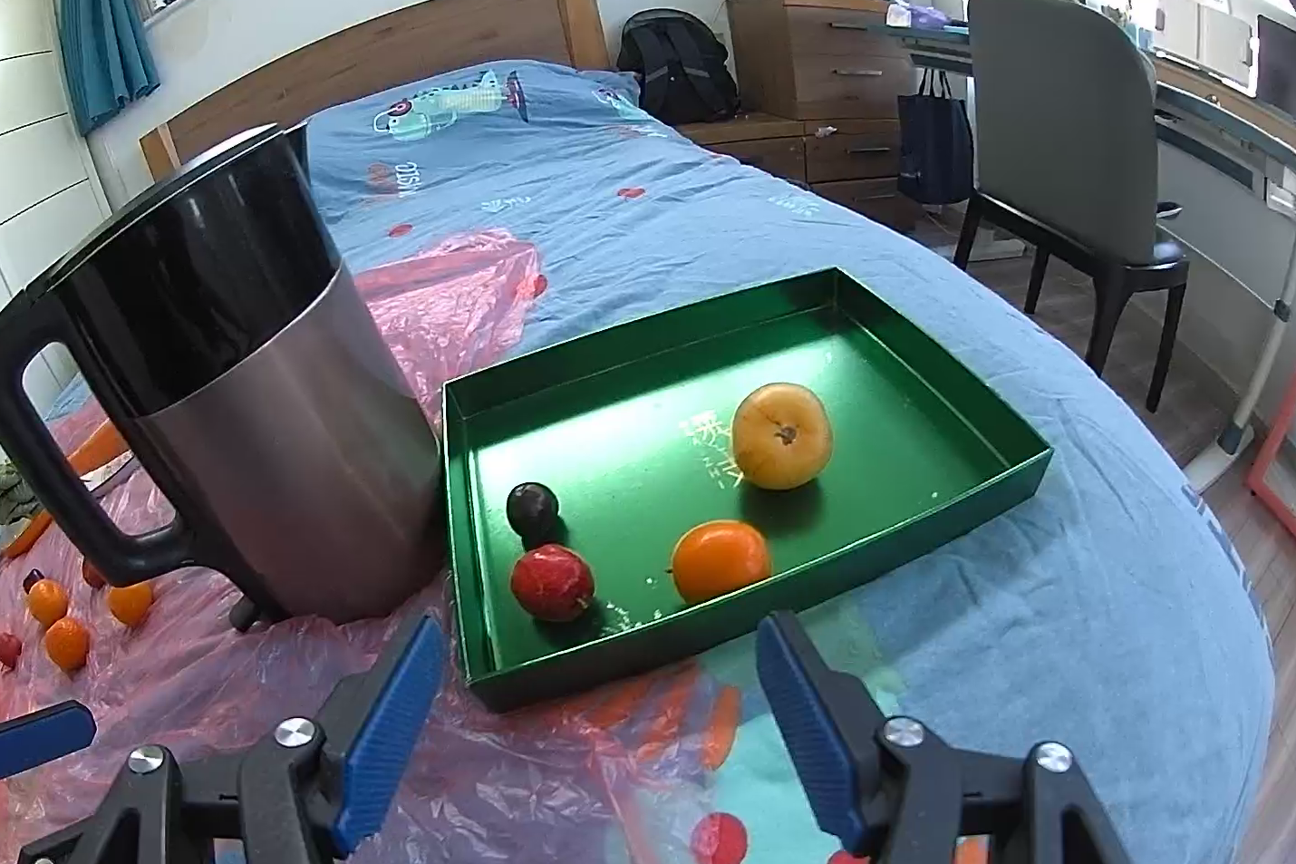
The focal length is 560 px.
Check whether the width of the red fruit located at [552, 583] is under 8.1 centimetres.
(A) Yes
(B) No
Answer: (A)
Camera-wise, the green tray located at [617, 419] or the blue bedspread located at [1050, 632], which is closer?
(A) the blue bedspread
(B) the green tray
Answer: (A)
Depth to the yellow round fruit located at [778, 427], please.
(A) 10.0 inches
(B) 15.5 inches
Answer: (A)
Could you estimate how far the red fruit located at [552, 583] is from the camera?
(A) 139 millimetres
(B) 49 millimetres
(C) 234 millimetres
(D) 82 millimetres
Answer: (C)
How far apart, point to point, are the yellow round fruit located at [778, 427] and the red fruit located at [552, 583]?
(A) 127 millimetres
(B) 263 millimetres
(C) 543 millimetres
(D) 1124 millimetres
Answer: (A)
